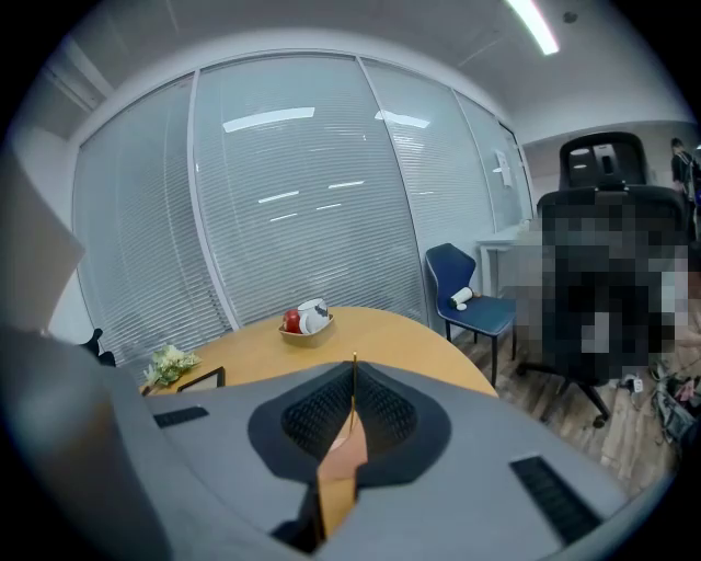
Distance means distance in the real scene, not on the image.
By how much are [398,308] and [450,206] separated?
2.775 feet

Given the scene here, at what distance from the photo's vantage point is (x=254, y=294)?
712 millimetres

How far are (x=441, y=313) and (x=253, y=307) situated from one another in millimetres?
1049

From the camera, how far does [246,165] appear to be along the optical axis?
61.1cm

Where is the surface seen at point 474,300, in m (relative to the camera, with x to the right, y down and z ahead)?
(0.802, 0.131, 0.947)

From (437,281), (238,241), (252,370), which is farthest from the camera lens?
(437,281)

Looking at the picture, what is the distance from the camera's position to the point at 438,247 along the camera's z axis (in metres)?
1.015

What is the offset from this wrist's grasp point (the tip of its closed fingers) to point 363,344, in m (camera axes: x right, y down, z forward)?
(0.031, 0.099, 0.273)

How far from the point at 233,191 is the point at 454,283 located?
1330 millimetres

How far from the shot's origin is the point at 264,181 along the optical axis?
654mm

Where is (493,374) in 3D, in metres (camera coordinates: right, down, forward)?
(0.788, 0.525, 0.691)

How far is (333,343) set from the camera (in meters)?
0.413

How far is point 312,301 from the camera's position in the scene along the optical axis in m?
0.449

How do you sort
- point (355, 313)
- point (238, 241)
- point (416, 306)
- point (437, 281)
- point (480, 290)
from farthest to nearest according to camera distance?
point (480, 290), point (416, 306), point (437, 281), point (238, 241), point (355, 313)

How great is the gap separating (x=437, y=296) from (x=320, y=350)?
0.792 metres

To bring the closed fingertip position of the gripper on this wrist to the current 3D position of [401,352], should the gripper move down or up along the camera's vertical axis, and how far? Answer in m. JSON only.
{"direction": "down", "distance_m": 0.093}

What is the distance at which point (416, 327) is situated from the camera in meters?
0.387

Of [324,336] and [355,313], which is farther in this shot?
[355,313]

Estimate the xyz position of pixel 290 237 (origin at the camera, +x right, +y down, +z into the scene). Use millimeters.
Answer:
(-292, -205, 736)

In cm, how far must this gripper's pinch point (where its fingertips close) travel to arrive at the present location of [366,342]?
29.6

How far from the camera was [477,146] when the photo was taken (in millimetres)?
1149

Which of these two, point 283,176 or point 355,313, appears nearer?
point 355,313

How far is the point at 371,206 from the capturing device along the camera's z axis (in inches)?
33.59

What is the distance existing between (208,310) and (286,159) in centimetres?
82.0

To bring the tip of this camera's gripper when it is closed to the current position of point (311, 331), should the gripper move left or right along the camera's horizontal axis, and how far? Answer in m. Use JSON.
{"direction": "left", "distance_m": 0.098}

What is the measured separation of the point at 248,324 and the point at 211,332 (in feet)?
0.649

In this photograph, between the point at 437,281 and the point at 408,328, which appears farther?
the point at 437,281
